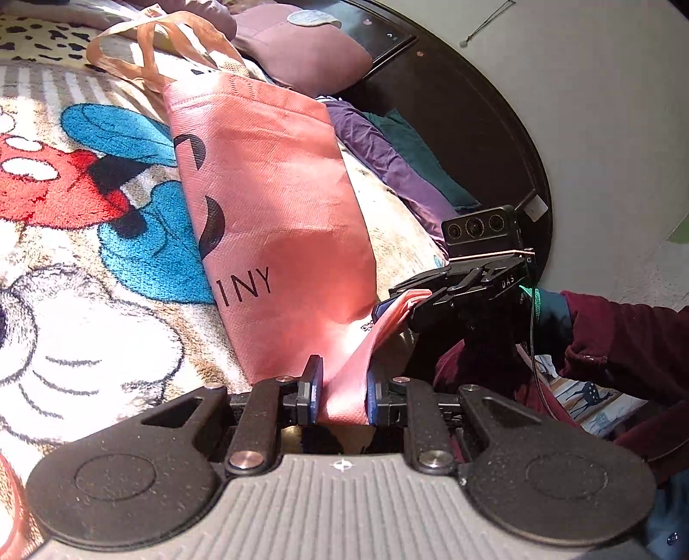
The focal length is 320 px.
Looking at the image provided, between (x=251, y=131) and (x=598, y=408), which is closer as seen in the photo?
(x=251, y=131)

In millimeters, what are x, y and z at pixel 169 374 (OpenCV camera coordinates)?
(-63, 32, 103)

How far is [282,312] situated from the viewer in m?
0.167

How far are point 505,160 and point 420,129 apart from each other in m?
0.332

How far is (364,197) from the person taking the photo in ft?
1.627

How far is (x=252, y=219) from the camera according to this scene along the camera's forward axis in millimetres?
165

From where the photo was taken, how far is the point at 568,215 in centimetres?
101.6

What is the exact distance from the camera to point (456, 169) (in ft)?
3.349

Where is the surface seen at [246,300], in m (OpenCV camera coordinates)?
(-0.045, 0.007, 0.151)

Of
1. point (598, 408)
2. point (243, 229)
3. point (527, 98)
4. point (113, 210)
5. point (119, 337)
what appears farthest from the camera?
point (527, 98)

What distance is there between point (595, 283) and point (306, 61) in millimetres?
1347

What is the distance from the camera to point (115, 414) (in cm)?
7.7

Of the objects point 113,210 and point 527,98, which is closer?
point 113,210

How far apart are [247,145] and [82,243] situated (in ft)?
0.371

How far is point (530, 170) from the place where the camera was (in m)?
0.978

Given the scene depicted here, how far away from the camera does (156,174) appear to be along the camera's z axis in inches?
6.55

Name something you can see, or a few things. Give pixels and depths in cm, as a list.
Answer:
- blanket (86, 259): 10.0 cm
- shopping bag (276, 207): 18.0 cm

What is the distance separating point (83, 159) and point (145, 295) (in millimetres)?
94
